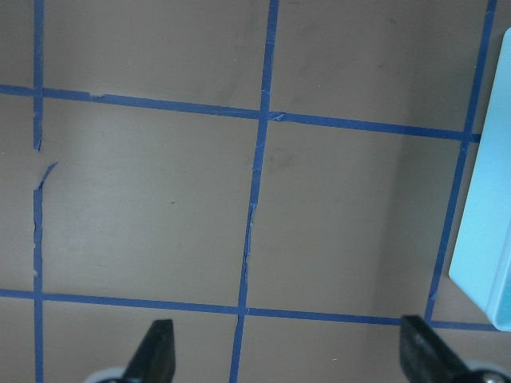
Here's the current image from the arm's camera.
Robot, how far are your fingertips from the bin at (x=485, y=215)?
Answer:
Around 0.339 m
